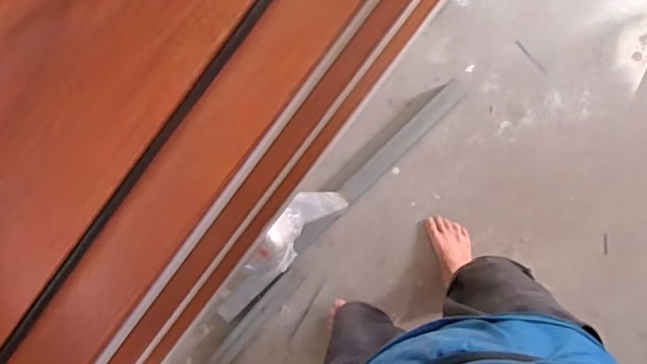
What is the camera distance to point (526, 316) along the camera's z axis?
573 millimetres

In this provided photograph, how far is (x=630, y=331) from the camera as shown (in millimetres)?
1217

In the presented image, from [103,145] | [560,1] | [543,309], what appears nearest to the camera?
[103,145]

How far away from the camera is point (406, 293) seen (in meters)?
1.29

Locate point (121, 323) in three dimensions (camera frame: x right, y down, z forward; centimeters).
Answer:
(-11.3, 7.9, 29.9)

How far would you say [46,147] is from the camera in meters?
0.29

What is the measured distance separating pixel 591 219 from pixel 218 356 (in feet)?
3.11

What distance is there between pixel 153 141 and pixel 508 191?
3.690ft

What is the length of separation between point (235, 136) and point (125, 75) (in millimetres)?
66

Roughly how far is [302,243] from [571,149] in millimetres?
671

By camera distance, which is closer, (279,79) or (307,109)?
(279,79)

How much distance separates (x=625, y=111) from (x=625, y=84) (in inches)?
2.48

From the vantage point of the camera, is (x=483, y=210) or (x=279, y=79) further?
(x=483, y=210)

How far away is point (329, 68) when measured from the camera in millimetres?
309

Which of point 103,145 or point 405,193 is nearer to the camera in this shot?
point 103,145

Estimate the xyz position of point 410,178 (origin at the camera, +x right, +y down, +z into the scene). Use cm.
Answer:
(20.8, -0.9, 128.9)

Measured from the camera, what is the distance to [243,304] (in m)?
1.32

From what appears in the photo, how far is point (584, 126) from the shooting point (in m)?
1.24

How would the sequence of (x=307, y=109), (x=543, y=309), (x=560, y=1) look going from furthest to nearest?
(x=560, y=1) → (x=543, y=309) → (x=307, y=109)

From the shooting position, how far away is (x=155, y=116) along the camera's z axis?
284 millimetres

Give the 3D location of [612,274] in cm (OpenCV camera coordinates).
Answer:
(66.4, 21.3, 123.1)

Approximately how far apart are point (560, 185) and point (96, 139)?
1.18m

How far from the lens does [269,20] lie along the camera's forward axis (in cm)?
28.7
